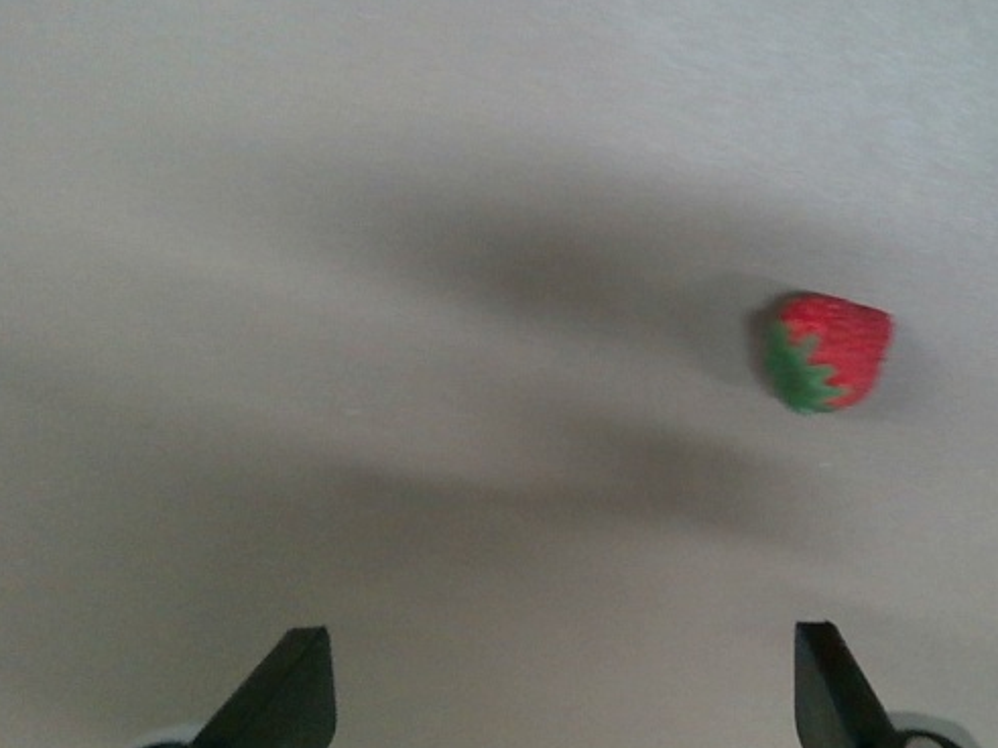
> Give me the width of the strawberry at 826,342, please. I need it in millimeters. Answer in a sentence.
To grasp the strawberry at 826,342, the gripper must open about 31mm.
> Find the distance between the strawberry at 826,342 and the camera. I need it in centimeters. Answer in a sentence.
Seen from the camera, the strawberry at 826,342 lies at a depth of 20.5cm.
